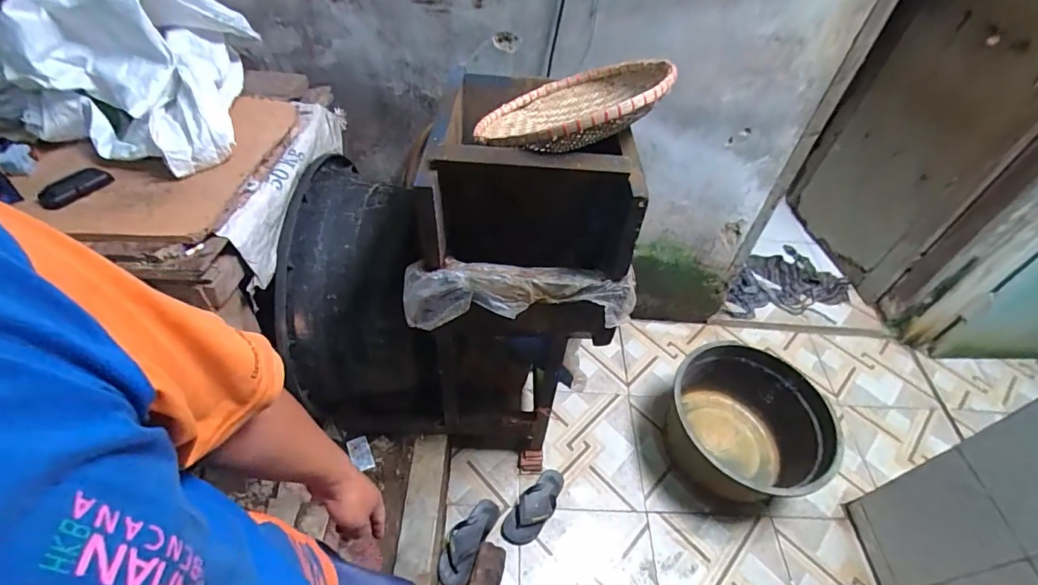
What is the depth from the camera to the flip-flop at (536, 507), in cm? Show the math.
Edges: (558, 471), (508, 542)
Physical size across the line of sight ≈ 27.1 cm
Size in the image = √((558 - 508)² + (542 - 471)²) = 87 px
Focal length ≈ 460 px
Distance from the camera = focal length · physical size / size in the image = 460 · 27.1 / 87 = 143.3 cm
